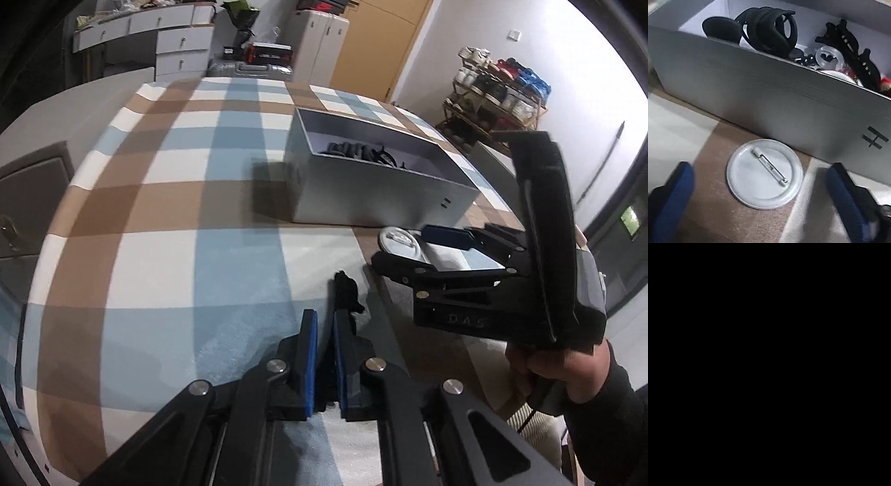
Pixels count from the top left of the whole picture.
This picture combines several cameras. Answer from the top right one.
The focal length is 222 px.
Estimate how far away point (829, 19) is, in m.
0.16
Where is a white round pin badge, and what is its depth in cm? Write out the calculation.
Position in the image: (765, 173)
Endpoints: (727, 163), (801, 186)
Size in pixels = √((801 - 727)² + (186 - 163)²) = 77 px
True size ≈ 4.3 cm
Distance = focal length × true size / size in pixels = 222 × 4.3 / 77 = 12.4 cm
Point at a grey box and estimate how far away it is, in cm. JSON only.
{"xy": [828, 120], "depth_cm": 9.8}
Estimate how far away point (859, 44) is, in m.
0.16
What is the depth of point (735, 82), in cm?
10.9
